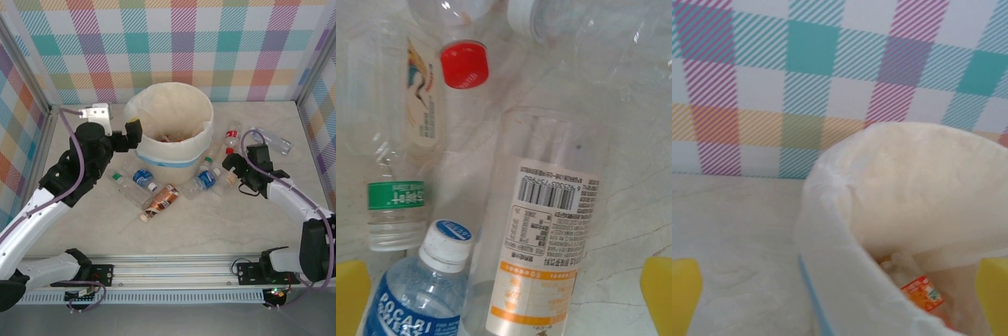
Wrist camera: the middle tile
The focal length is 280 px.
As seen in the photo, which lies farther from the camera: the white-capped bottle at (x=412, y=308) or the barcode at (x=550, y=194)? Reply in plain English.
Of the white-capped bottle at (x=412, y=308) and the barcode at (x=550, y=194), the more distant from the viewpoint is the white-capped bottle.

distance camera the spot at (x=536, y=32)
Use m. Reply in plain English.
The spot at (x=536, y=32) is at a depth of 0.170 meters.

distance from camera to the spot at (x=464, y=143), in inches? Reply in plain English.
Looking through the camera, the spot at (x=464, y=143) is about 8.4 inches away.

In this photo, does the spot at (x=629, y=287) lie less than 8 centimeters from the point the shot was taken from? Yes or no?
no

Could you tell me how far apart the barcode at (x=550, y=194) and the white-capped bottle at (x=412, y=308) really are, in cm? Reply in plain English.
The direct distance between the barcode at (x=550, y=194) and the white-capped bottle at (x=412, y=308) works out to 10.3 centimeters.

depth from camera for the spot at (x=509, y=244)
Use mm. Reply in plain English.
The distance between the lens and the spot at (x=509, y=244) is 126 millimeters.

